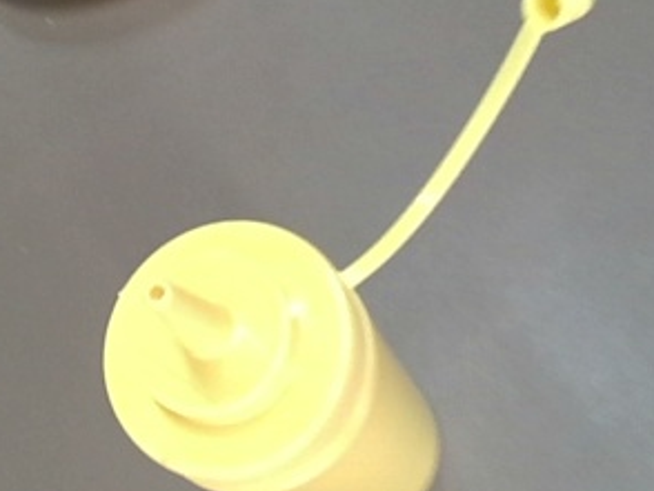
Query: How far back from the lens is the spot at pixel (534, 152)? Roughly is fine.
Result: 37 cm from the camera.
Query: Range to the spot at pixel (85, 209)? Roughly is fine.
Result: It's roughly 41 cm from the lens.
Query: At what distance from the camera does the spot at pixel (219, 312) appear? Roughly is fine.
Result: I'd estimate 19 cm.
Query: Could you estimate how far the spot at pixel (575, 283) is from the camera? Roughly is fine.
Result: Around 35 cm.
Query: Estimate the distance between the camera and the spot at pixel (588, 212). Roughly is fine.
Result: Close to 36 cm.
